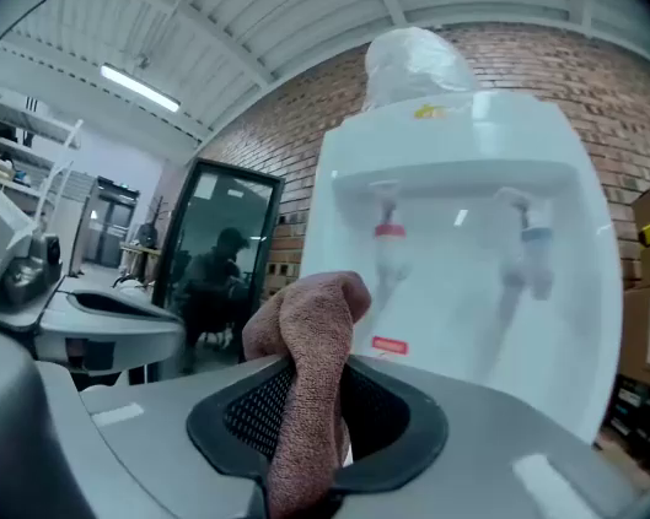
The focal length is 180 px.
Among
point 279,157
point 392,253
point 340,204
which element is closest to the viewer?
point 392,253

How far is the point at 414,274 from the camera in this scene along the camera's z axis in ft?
0.536

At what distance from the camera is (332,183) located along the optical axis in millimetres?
197

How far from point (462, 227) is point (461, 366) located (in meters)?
0.122

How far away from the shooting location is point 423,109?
15.5 centimetres

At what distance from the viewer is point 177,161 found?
2.674m

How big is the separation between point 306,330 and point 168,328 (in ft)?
0.333

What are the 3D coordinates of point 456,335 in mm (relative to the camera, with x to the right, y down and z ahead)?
(112, 64, 132)

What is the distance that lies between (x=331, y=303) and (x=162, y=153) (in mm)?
4207

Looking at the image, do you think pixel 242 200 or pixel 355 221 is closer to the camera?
pixel 355 221

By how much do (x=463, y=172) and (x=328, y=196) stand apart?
0.135 metres

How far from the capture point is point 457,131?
13.3 centimetres

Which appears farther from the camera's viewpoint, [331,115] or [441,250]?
[331,115]

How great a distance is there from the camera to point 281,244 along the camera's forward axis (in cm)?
82.4

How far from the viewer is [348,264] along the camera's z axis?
19.5cm

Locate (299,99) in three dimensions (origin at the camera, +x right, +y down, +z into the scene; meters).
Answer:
(-0.178, -1.163, 1.102)

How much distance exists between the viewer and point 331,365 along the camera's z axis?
88mm

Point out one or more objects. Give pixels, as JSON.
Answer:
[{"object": "clear bottle", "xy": [414, 64]}]
